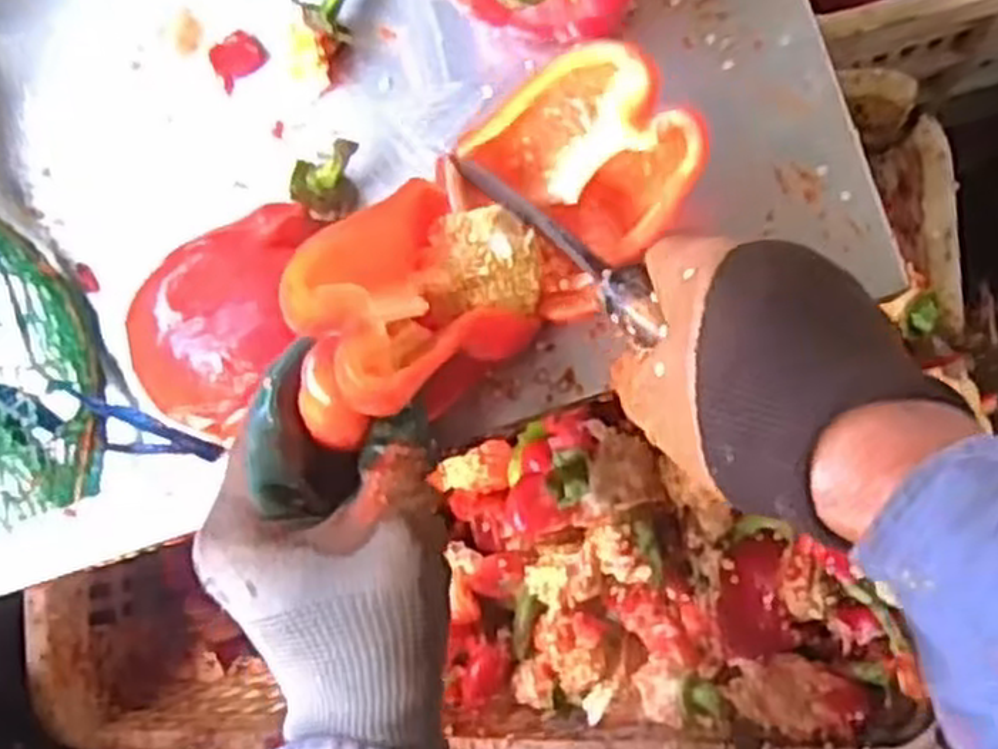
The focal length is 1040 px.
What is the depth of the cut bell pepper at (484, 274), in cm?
38.9
